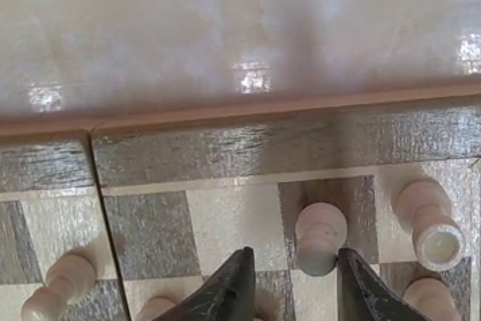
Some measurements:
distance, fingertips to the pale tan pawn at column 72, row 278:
3.0 inches
